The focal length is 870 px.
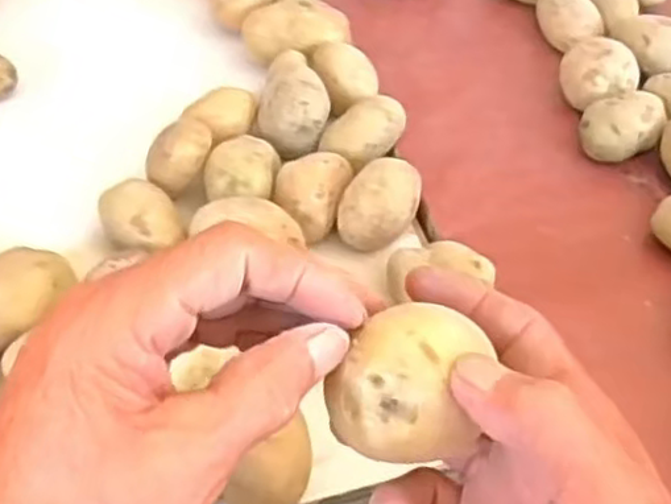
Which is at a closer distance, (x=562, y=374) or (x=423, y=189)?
(x=562, y=374)

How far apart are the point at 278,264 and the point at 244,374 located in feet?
0.113

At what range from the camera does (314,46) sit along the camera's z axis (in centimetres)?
67.4

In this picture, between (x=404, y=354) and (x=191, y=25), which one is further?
(x=191, y=25)

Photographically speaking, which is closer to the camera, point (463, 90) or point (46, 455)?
point (46, 455)

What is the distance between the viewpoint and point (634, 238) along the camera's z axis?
1.963 feet

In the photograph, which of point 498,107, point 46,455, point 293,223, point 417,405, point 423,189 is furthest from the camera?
point 498,107

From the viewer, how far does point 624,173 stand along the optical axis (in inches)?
25.09

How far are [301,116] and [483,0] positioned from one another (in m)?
0.268

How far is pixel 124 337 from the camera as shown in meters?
0.246

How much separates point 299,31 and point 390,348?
0.453 m

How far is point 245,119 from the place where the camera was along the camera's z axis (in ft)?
2.069

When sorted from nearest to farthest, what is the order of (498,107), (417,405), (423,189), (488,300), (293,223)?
(417,405), (488,300), (293,223), (423,189), (498,107)

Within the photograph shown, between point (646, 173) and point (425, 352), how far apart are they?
0.424m

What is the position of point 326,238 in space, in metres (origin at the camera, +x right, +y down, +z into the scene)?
(-0.006, -0.010, 0.593)

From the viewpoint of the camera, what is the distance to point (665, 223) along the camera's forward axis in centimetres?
57.4

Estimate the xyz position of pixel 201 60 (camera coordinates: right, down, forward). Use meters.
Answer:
(-0.113, -0.161, 0.726)

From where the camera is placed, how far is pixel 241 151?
1.939 ft

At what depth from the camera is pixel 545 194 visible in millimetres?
623

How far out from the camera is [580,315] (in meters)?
0.556

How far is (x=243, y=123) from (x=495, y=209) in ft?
0.628

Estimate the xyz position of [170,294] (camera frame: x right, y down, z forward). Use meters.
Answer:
(-0.047, 0.012, 0.253)

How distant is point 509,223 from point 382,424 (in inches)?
13.76
